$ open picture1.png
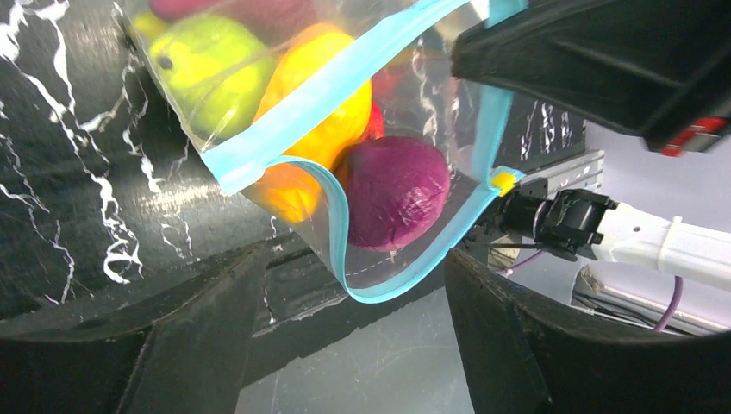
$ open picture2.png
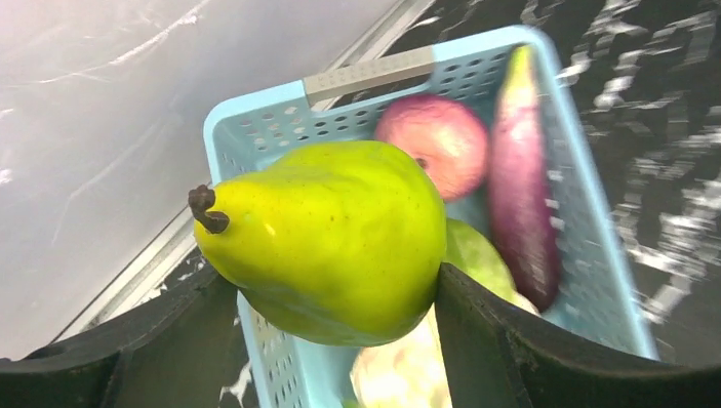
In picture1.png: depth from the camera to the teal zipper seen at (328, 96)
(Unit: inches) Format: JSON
{"answer_in": 4.6}

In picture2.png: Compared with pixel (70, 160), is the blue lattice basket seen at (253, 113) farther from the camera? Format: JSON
{"answer": true}

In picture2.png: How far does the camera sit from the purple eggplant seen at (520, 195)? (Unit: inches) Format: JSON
{"answer_in": 10.9}

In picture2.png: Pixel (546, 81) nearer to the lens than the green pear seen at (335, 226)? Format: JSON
{"answer": false}

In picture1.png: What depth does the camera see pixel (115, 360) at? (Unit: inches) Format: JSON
{"answer_in": 2.3}

